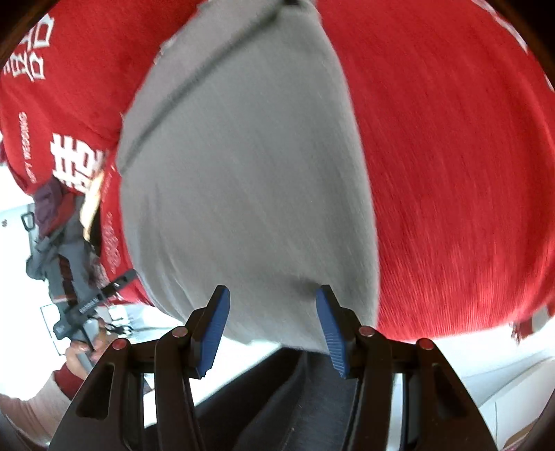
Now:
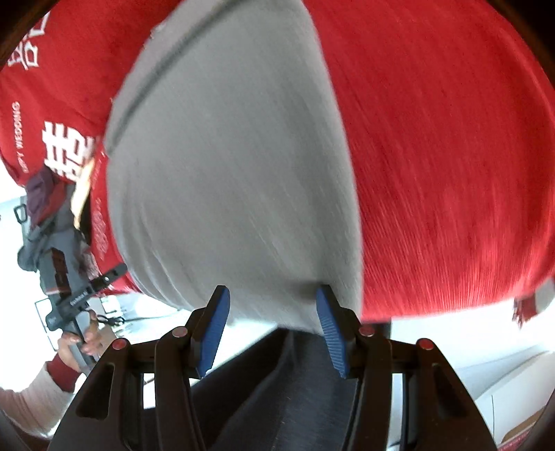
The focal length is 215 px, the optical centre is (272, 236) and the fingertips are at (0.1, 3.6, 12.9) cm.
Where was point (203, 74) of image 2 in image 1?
[221, 104]
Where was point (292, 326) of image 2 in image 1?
[302, 344]
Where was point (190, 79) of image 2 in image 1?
[208, 108]
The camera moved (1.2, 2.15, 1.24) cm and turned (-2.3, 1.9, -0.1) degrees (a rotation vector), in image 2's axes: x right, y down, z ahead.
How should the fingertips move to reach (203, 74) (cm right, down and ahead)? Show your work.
In image 1: (221, 104)
Lens distortion: too large to triangulate
Depth ~ 13.6 cm
Right of the camera ~ -5.9 cm
Down from the camera ~ -13.7 cm
Offset = (right, down, depth) - fingertips = (-5.9, -13.7, 13.6) - (0.1, 3.6, 12.9) = (-6.0, -17.3, 0.7) cm
Between the fingers? no
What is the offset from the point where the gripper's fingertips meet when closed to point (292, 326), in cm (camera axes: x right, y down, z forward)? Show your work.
In image 1: (302, 344)
Lens distortion: too large to triangulate
Depth ~ 15.9 cm
Right of the camera ~ 1.5 cm
Down from the camera ~ 7.1 cm
Offset = (right, down, depth) - fingertips = (1.5, 7.1, 15.9) - (0.1, 3.6, 12.9) = (1.4, 3.5, 3.0) cm
Between the fingers? no
